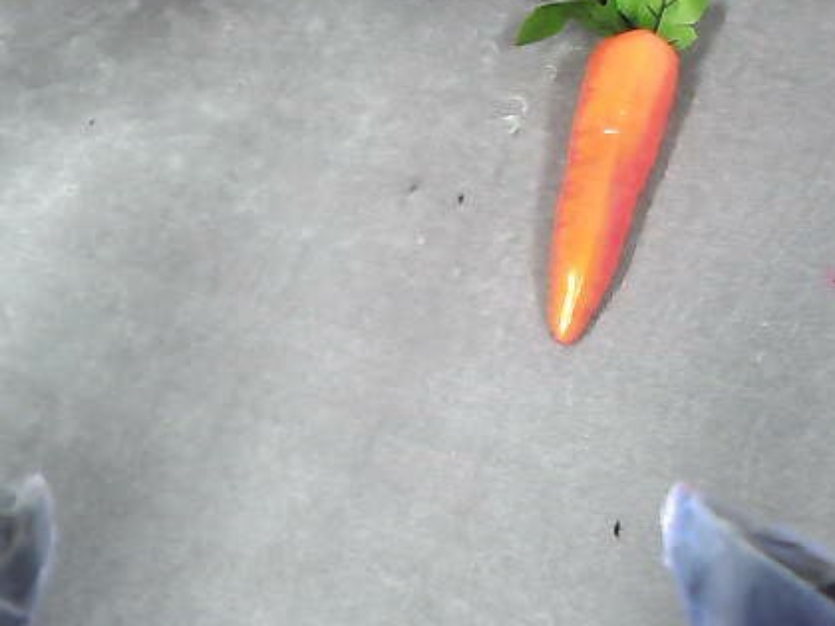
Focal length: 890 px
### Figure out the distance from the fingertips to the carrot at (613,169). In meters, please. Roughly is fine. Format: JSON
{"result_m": 0.27}

